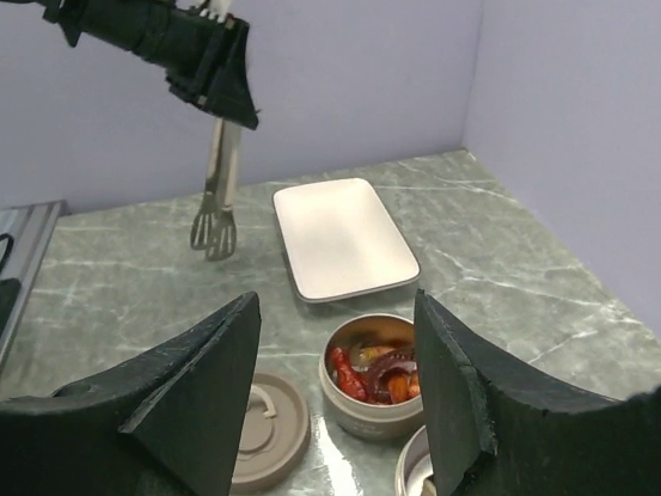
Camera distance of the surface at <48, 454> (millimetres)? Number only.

52

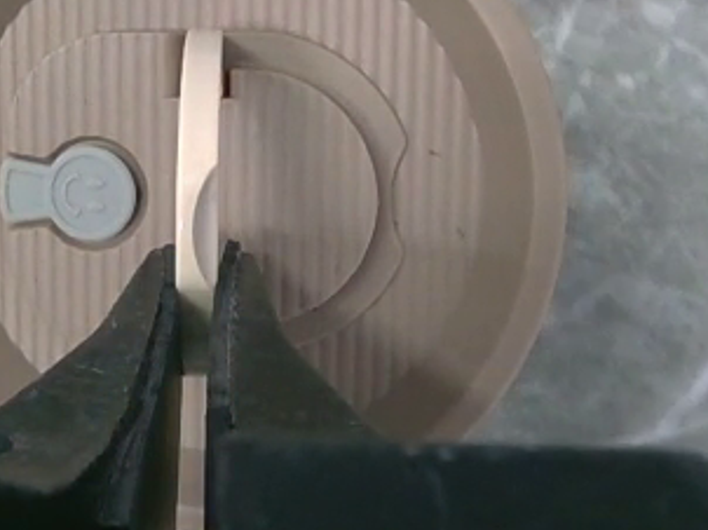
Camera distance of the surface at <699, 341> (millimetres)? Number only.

242

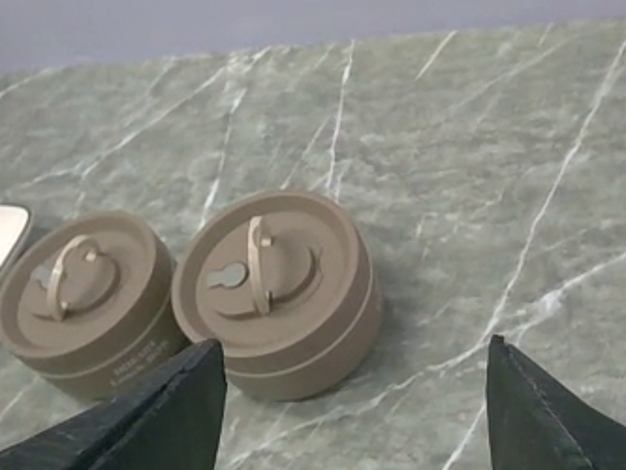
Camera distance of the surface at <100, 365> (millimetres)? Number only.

455

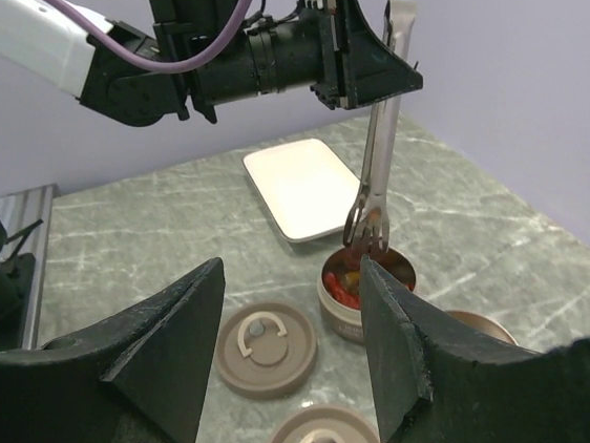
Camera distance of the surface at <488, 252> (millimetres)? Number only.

554

